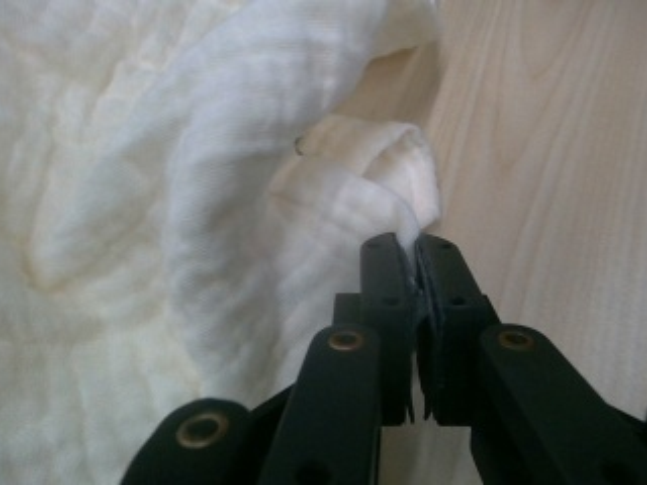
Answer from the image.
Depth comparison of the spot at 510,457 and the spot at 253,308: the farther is the spot at 253,308.
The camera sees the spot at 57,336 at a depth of 9.2 cm.
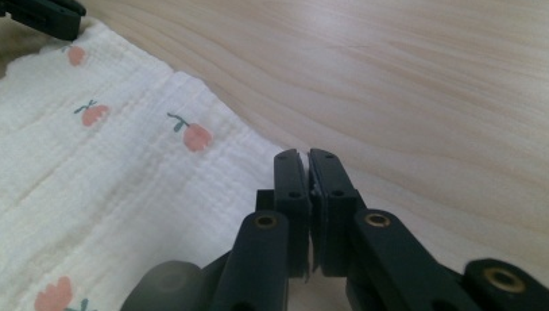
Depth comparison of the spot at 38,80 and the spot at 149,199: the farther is the spot at 38,80.
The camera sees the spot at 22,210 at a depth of 15.6 cm.
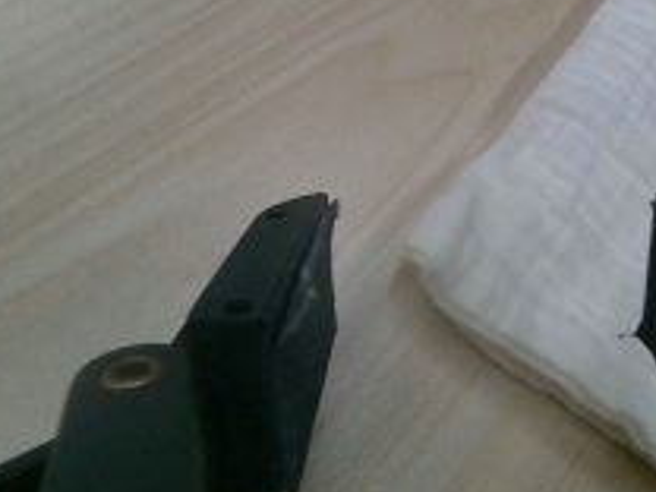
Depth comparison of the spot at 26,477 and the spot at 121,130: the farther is the spot at 121,130.
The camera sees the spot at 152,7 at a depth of 16.7 cm.
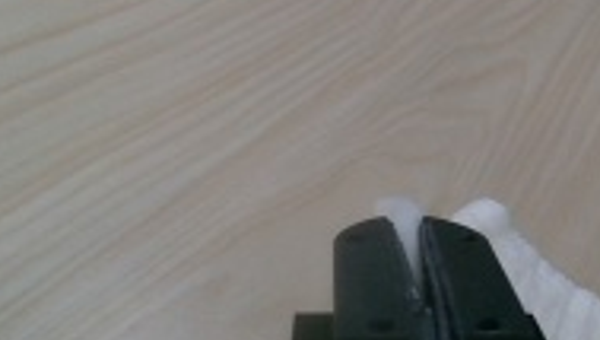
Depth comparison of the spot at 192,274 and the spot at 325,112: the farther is the spot at 325,112.
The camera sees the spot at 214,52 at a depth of 28.0 cm.
